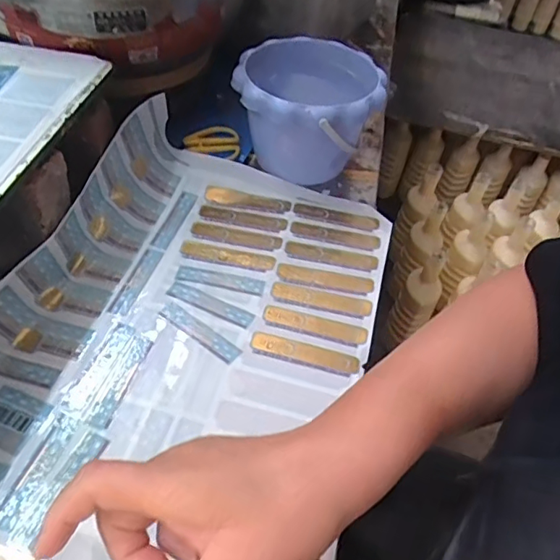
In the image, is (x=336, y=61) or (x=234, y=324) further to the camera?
(x=336, y=61)

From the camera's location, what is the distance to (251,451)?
25.4cm

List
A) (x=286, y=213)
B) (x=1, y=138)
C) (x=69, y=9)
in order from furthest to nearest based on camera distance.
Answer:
(x=286, y=213) → (x=69, y=9) → (x=1, y=138)

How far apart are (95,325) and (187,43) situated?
11.76 inches

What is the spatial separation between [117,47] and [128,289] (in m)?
0.223

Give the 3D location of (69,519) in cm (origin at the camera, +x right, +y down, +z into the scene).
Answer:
(-9.5, 10.8, 24.2)

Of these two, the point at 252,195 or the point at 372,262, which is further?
the point at 252,195

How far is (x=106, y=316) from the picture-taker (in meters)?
0.463

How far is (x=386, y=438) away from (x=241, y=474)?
74mm

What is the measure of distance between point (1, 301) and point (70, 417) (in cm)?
11.3

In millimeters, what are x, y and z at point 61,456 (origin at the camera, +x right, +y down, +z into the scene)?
(-156, 126, 382)

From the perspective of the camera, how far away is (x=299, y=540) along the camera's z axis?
0.746 feet

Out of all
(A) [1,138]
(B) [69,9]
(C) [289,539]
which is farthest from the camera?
(B) [69,9]

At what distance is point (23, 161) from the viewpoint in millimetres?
393

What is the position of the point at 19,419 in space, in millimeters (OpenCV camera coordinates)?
(-193, 103, 397)

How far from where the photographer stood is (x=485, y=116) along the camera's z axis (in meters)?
1.415

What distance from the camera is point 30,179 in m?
0.402

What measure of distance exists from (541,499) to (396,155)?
1187 mm

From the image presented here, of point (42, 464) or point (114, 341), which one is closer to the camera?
point (42, 464)

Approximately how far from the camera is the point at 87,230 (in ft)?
1.617

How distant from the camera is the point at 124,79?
542 millimetres

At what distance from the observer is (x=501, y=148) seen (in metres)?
1.274

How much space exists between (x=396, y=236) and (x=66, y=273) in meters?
0.927
